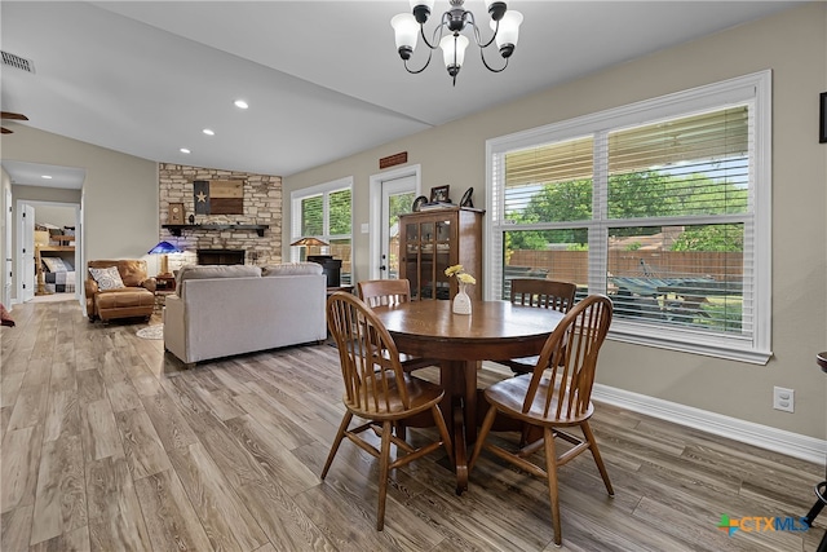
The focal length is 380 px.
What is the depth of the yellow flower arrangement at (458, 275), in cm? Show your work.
Edges: (444, 270), (475, 283)
True size ≈ 18.8 cm
Size in the image = √((475 - 444)² + (283 - 270)²) = 34 px
Distance = focal length × true size / size in the image = 380 × 18.8 / 34 = 210.1 cm
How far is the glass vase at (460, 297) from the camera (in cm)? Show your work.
Edges: (461, 282), (461, 315)
True size ≈ 19.1 cm
Size in the image = 315 - 282 = 33 px
Distance = focal length × true size / size in the image = 380 × 19.1 / 33 = 219.9 cm
